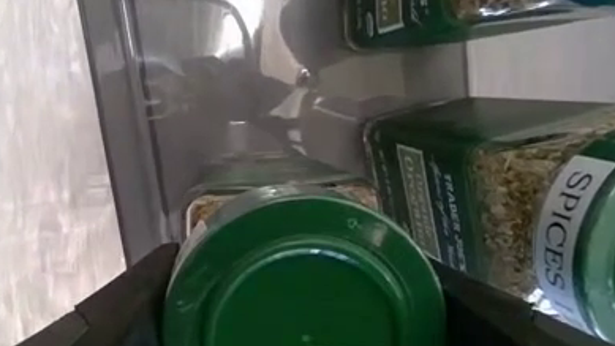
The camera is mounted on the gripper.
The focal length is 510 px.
1. gap between jaw tips and the green-lidded jar at (304, 327) (m)? Number only.
0.031
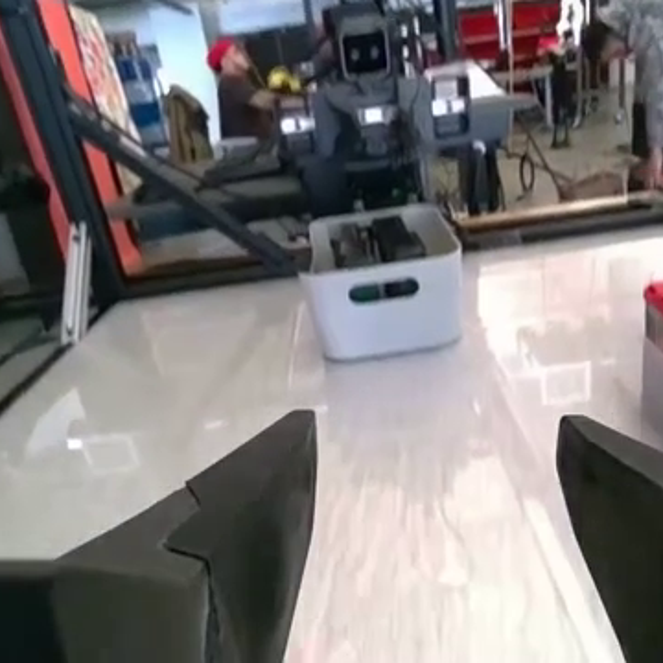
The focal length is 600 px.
2. gap between jaw tips and the white bin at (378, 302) (m)? Number only.
0.409
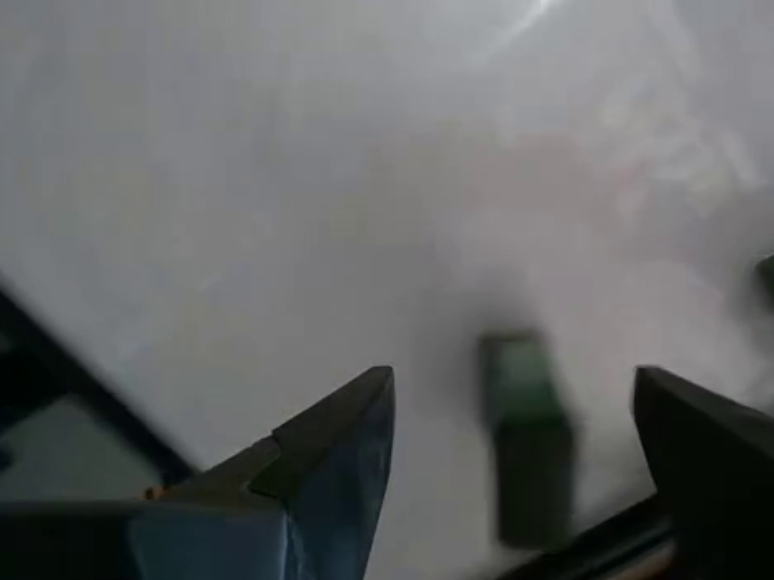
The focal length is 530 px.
3. gap between jaw tips and the dark boxy tin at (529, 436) (m)? Number only.
0.083
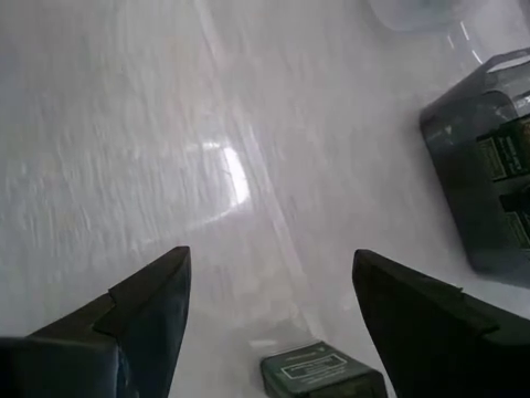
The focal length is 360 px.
4. gap between jaw tips and the small dark green-labelled container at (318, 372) (m)? Number only.
0.165
